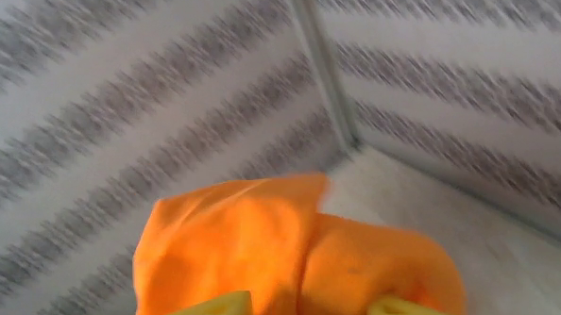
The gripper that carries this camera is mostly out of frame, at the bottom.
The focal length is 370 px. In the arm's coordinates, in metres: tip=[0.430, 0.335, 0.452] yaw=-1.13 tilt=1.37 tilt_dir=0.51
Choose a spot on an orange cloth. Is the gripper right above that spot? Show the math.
Orange cloth: pixel (283, 260)
Where the gripper would land: (304, 309)
Offset right in the picture ≈ -0.002 m
Offset up in the picture ≈ 0.008 m
Picture right, in the arm's axes = (cos(yaw), sin(yaw)) = (cos(-1.13), sin(-1.13)) = (0.427, -0.904)
Picture up, in the arm's axes = (-sin(yaw), cos(yaw)) = (0.904, 0.427)
Move = offset right · picture right + offset up · picture up = -0.002 · (0.427, -0.904) + 0.008 · (0.904, 0.427) = (0.006, 0.005) m
New position = tip + move = (0.430, 0.335) + (0.006, 0.005) = (0.436, 0.340) m
Length of the move = √(0.006² + 0.005²) = 0.008 m
Lined up (within 0.02 m)? 0.008 < 0.02, so yes
